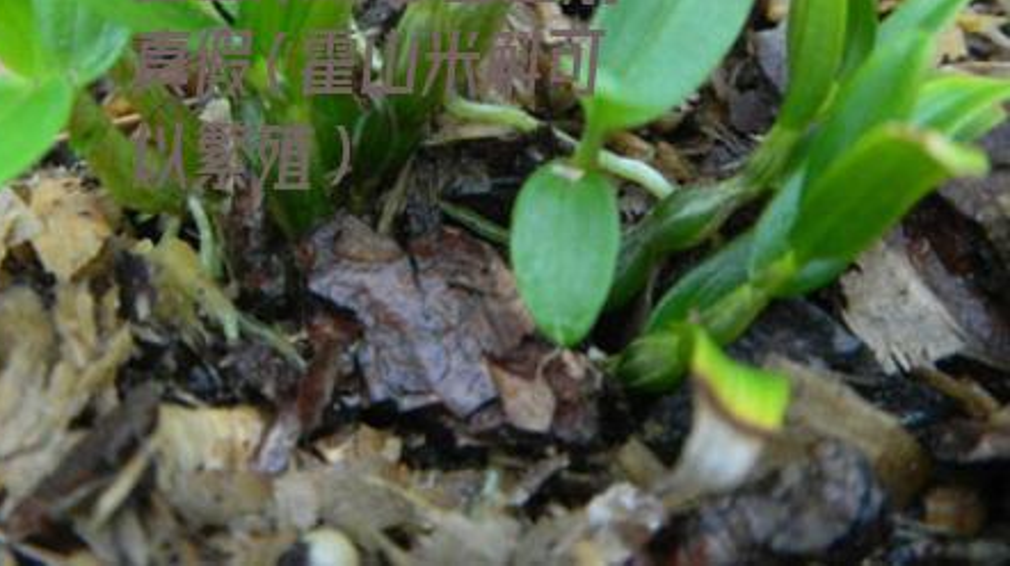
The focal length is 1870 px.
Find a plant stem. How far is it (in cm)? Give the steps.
Pixel: (117, 158)
Opposite edges: (74, 101), (163, 211)
Apparent size = √((163 - 74)² + (211 - 101)²) = 141 px
Real size ≈ 1.1 cm
Distance = focal length · real size / apparent size = 1870 · 1.1 / 141 = 14.6 cm
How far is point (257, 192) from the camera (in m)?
0.148
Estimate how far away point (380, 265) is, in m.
0.144
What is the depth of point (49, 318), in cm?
14.1
